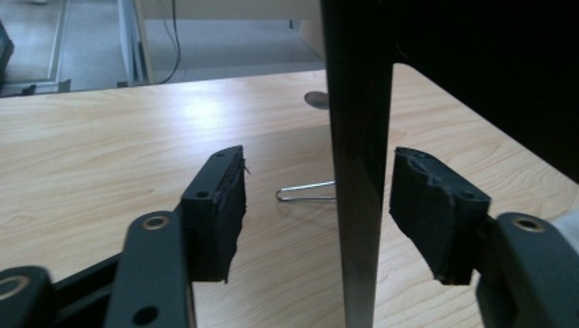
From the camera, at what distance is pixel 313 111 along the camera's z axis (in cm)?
41.5

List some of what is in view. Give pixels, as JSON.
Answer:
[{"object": "thin wire leg", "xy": [307, 190]}]

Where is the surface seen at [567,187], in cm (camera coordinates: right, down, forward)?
(35.9, 3.1, 38.0)

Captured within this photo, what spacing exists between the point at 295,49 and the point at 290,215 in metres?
1.970

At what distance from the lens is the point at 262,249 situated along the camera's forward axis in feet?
0.825

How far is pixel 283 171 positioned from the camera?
0.321 meters

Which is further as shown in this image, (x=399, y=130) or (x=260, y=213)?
(x=399, y=130)

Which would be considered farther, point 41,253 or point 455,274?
point 41,253

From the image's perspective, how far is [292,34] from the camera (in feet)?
7.366

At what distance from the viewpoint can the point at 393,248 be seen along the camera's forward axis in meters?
0.274

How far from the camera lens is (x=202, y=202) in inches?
2.77

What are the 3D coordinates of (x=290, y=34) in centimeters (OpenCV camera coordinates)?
(0.5, -97.7, 223.6)

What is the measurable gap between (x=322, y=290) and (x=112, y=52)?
1898 millimetres

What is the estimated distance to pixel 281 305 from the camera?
0.221 metres

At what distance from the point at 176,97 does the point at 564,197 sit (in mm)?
507

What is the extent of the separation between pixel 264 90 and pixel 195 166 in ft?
0.581

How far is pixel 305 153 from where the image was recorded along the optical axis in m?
0.348

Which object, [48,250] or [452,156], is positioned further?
[452,156]
